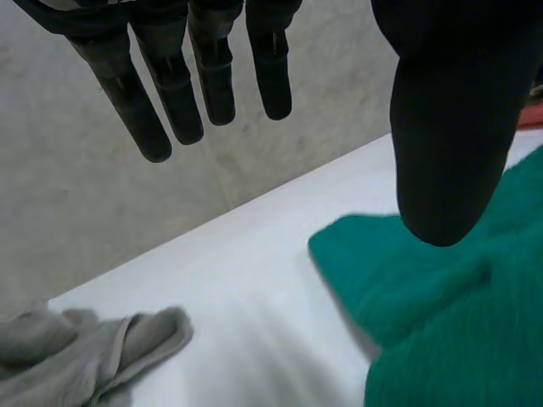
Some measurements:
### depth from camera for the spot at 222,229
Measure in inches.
About 25.1in from the camera.

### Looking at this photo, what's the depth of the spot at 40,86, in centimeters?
It's about 57.0cm away.

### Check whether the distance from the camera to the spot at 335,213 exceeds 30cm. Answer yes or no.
Yes.

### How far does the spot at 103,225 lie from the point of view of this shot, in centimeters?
64.9cm.

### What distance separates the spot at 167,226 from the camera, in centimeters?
Maybe 69.7cm.

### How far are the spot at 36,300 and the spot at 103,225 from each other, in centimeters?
Somewhere around 18.4cm.

